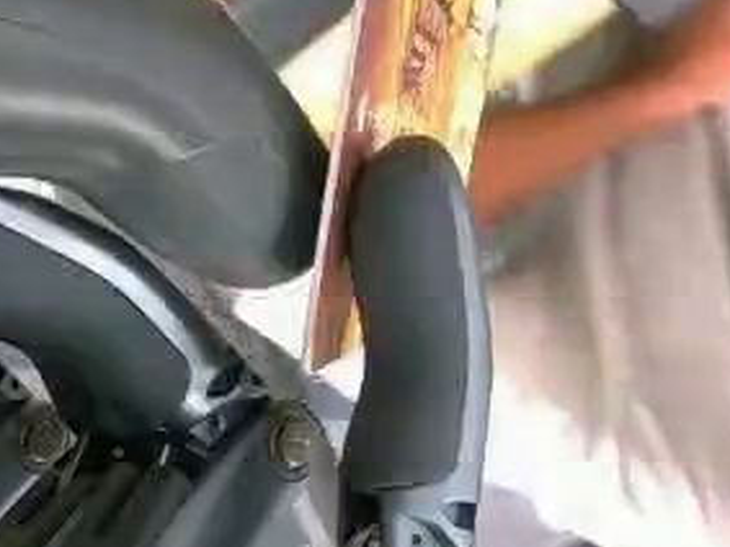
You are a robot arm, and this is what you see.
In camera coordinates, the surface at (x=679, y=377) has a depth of 55.0 cm.
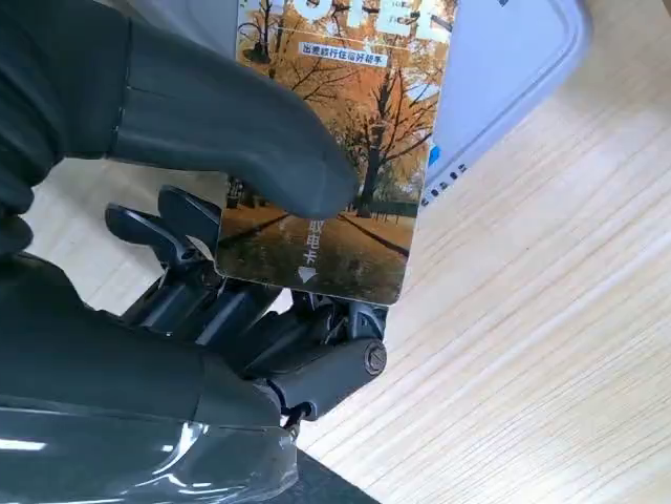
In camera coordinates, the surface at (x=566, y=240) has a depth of 18.0 cm.
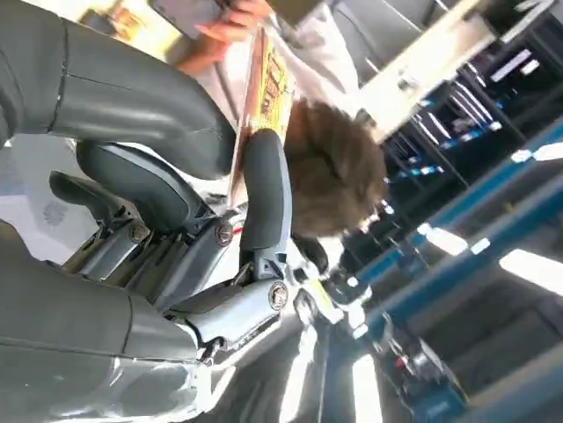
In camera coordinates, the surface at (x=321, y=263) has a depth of 202.3 cm.
